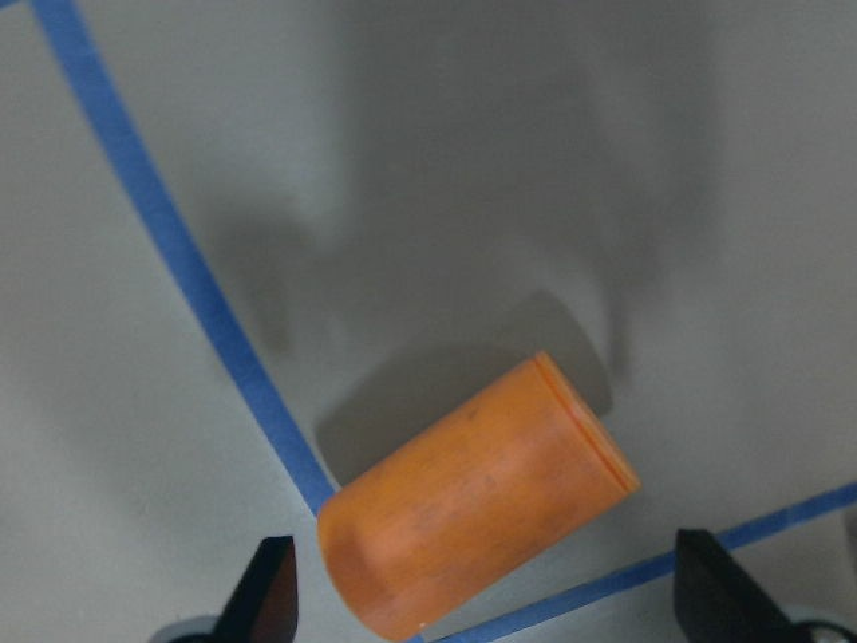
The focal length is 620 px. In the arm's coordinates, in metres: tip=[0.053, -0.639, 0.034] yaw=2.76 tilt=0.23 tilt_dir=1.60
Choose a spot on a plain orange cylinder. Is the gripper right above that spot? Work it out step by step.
Plain orange cylinder: pixel (522, 465)
Going straight down, the gripper lands at: (477, 537)
Error right in the picture ≈ 0.012 m
Error up in the picture ≈ 0.020 m
Picture right, in the arm's axes = (cos(yaw), sin(yaw)) = (cos(2.76), sin(2.76)) = (-0.928, 0.372)
Picture up, in the arm's axes = (-sin(yaw), cos(yaw)) = (-0.372, -0.928)
Move = error right * picture right + error up * picture up = 0.012 * (-0.928, 0.372) + 0.020 * (-0.372, -0.928) = (-0.019, -0.014) m
Goal = tip + move = (0.053, -0.639) + (-0.019, -0.014) = (0.034, -0.653) m
Length of the move = sqrt((-0.019)^2 + (-0.014)^2) = 0.024 m
Lined up (within 0.02 m)? 0.024 >= 0.02, so no
